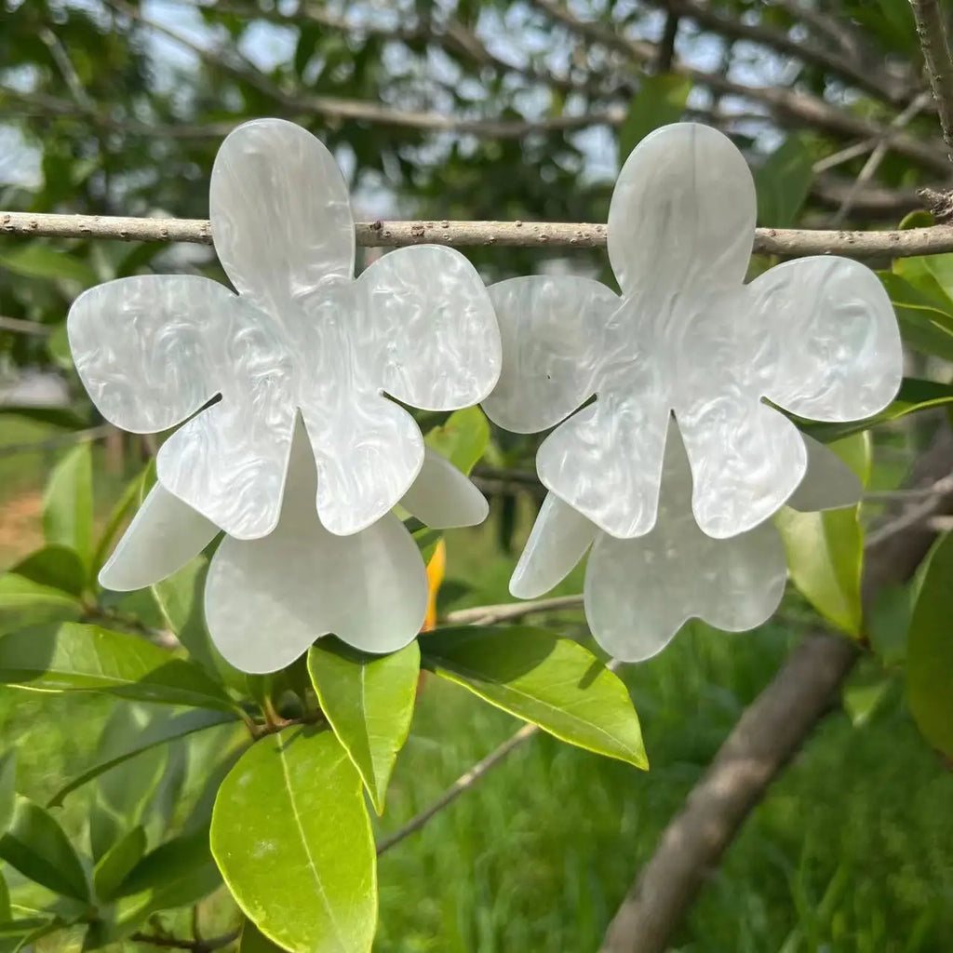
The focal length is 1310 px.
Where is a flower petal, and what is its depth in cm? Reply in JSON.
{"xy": [314, 585], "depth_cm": 19.8}
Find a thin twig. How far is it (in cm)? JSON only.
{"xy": [460, 787], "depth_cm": 25.0}
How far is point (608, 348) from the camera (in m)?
0.187
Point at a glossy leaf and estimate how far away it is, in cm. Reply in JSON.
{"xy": [542, 683], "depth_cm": 20.0}
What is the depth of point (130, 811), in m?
0.252
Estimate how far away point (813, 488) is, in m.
0.198
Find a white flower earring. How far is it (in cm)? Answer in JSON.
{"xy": [292, 405], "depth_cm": 18.5}
